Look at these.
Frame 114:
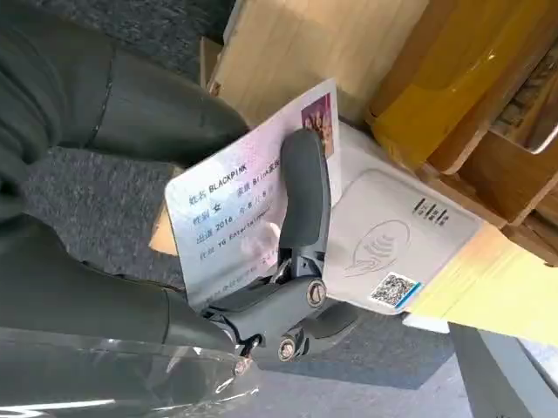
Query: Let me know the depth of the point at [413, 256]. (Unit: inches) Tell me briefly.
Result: It's 7.7 inches away.
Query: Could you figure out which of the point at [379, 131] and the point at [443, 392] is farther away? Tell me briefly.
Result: The point at [443, 392] is further.
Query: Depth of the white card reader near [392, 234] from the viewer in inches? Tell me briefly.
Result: About 7.3 inches from the camera.
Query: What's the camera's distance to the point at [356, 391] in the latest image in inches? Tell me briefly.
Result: It's about 71.6 inches away.
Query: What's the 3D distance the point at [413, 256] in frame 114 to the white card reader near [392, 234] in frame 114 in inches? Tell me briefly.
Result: The distance is about 0.9 inches.
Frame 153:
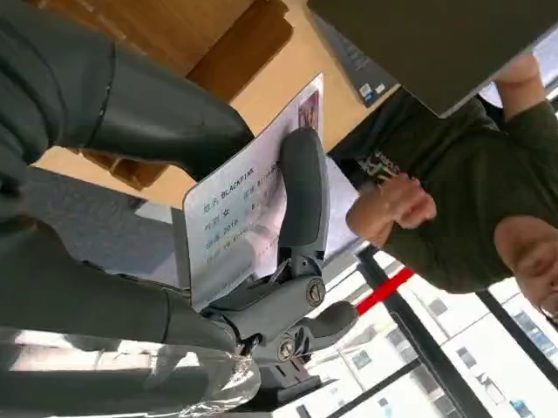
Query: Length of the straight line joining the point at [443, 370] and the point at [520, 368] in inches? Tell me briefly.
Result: Approximately 21.6 inches.
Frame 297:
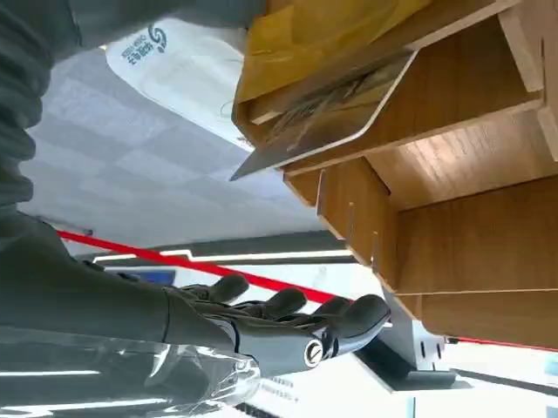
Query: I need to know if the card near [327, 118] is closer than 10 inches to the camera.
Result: yes
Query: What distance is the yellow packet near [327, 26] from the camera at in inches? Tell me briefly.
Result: Roughly 5.3 inches.
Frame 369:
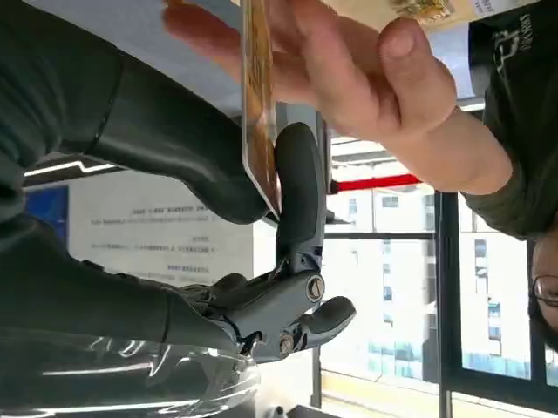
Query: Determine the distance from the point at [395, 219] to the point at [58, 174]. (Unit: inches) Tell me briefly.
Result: Somewhere around 149.7 inches.
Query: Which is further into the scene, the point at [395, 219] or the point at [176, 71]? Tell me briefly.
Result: The point at [395, 219] is farther.
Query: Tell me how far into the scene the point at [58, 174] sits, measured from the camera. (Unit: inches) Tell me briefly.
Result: The camera is 173.9 inches from the point at [58, 174].
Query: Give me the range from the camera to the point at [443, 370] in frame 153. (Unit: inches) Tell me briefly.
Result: The depth is 117.3 inches.
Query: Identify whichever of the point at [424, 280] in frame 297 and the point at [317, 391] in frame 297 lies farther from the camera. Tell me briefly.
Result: I think the point at [317, 391] in frame 297.
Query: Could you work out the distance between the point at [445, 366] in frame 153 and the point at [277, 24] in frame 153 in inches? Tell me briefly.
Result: Somewhere around 130.1 inches.
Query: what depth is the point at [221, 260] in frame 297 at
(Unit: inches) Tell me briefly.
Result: The camera is 168.3 inches from the point at [221, 260] in frame 297.
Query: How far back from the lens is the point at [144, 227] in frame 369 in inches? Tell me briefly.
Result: That's 163.3 inches.
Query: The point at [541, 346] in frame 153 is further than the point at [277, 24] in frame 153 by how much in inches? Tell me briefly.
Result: by 96.4 inches
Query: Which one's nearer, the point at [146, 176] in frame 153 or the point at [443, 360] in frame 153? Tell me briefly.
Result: The point at [146, 176] in frame 153 is the nearer one.
